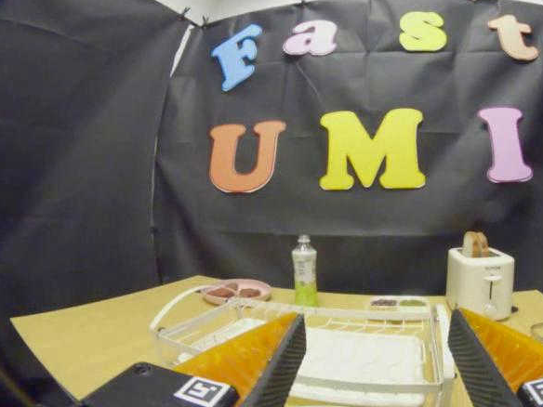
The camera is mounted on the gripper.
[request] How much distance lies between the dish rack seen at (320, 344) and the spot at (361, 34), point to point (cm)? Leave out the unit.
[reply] 120.0
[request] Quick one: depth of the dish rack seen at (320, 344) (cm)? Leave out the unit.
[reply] 46.4
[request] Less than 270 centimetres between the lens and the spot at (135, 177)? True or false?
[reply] true
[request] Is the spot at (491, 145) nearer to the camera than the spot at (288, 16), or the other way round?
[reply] spot at (491, 145)
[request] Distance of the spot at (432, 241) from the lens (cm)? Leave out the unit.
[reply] 82.5
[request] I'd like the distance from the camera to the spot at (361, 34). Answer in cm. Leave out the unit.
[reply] 98.3
